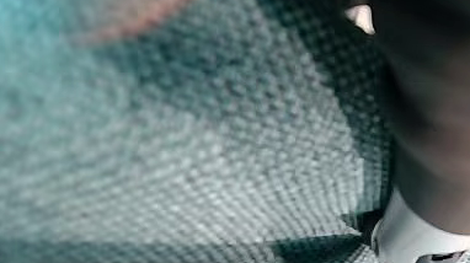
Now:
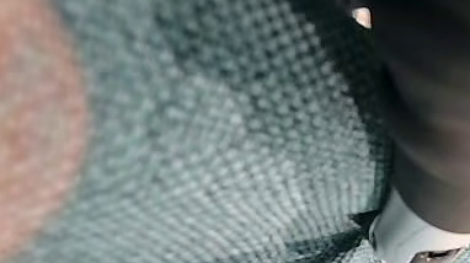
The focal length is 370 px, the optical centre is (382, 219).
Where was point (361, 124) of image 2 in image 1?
moved
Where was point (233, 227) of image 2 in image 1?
moved
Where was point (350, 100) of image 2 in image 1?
moved
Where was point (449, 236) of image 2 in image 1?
moved
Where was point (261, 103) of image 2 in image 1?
moved
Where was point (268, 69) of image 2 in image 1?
moved
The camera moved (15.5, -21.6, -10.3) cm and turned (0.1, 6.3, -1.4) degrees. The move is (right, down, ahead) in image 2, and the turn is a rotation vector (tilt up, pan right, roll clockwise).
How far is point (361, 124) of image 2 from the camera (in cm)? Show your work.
Same point in image 1: it moved, so can't triangulate
Estimated depth ~ 7.8 cm
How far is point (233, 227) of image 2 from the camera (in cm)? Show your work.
Same point in image 1: it moved, so can't triangulate
Estimated depth ~ 7.5 cm
